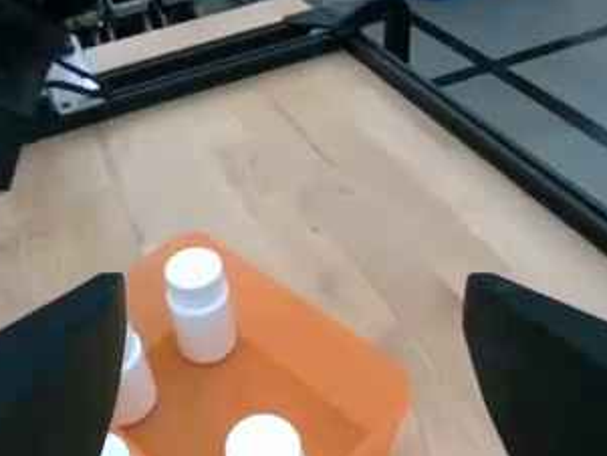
width of the bottle at pixel <206, 333>, in millimeters?
~36 millimetres

The round white cap at pixel <192, 273> less wide than 60 millimetres?
yep

Guess the length of the bottle at pixel <206, 333>. Give it in millimeters.
~77 millimetres

